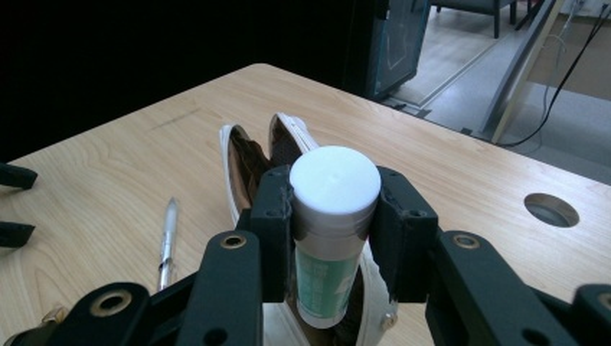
**Question:** So how far away from us is the white-capped tube at <332, 238> in this picture? Answer in a sentence.
**Answer:** The camera's distance to the white-capped tube at <332, 238> comes out to 3.5 inches.

**Question:** Give me the range from the camera to the spot at pixel <510, 43>. Answer in a sentence.
**Answer:** The distance from the camera to the spot at pixel <510, 43> is 100.3 inches.

**Question:** Now find how far the spot at pixel <267, 162> is from the white-capped tube at <332, 238>. Answer in a sentence.
**Answer:** The Euclidean distance from the white-capped tube at <332, 238> to the spot at pixel <267, 162> measures 9.3 inches.

**Question:** I want to know how far the spot at pixel <267, 162> is from the camera. Answer in a sentence.
**Answer:** The spot at pixel <267, 162> has a depth from the camera of 12.6 inches.

**Question:** Work out which of the spot at pixel <604, 139> and the open white pouch at <250, 162> is closer to the camera. Answer in a sentence.
**Answer:** Of the spot at pixel <604, 139> and the open white pouch at <250, 162>, the lower depth value goes to the open white pouch at <250, 162>.

**Question:** Which of these two is further from the camera: the spot at pixel <577, 129>, the spot at pixel <84, 209>? Answer in a sentence.
**Answer:** When the spot at pixel <577, 129> and the spot at pixel <84, 209> are compared by camera distance, the farther is the spot at pixel <577, 129>.

**Question:** Estimate the distance from the camera to the spot at pixel <337, 325>. Answer in a sentence.
**Answer:** The spot at pixel <337, 325> appears at a camera distance of 7.2 inches.

**Question:** Camera distance of the spot at pixel <497, 290>? Answer in a sentence.
**Answer:** The z-distance from the camera to the spot at pixel <497, 290> is 2.2 inches.

